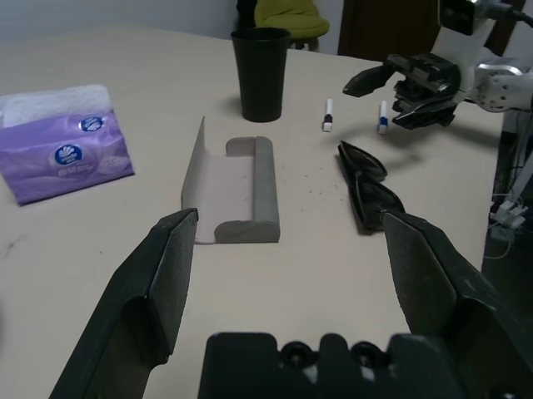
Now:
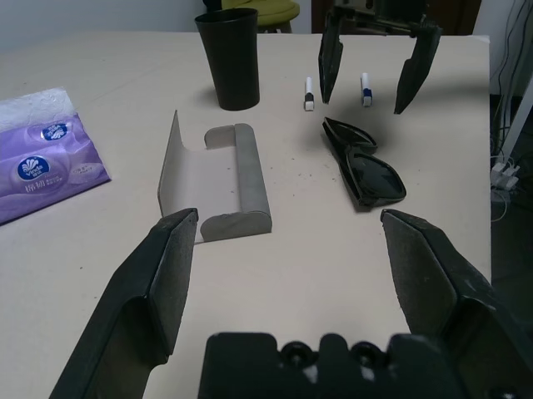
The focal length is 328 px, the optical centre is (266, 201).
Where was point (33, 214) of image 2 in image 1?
[61, 196]
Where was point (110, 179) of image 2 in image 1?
[134, 173]
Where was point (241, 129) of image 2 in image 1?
[261, 141]
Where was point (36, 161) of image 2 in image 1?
[72, 149]
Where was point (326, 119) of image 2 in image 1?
[341, 142]
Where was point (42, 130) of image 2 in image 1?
[81, 121]
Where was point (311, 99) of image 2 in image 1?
[330, 120]
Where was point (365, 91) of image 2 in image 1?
[381, 119]
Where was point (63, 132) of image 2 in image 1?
[99, 125]
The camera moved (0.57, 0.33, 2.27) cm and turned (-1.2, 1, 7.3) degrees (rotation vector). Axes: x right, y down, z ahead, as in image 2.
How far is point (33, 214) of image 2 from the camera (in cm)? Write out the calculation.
Match in image 1: (61, 196)
Lens distortion: small
Without the rotation = (61, 196) rotated by (1.2, -1, -7.3) degrees = (54, 216)
Parallax in x = 54 - 33 = 21 px
Pixels from centre = 54 - 266 = -212 px
Depth = (focal length · move right - pixels from centre · move ahead) / parallax = (328 · 0.57 - (-212) · 2.27) / 21 = (186.96 - (-481.24)) / 21 = 668.2 / 21 = 31.8 cm
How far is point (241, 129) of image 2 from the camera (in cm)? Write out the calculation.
Match in image 1: (261, 141)
Lens distortion: small
Without the rotation = (261, 141) rotated by (1.2, -1, -7.3) degrees = (247, 135)
Parallax in x = 247 - 241 = 6 px, too small to triangulate
Estimated depth ≈ 35.6 cm
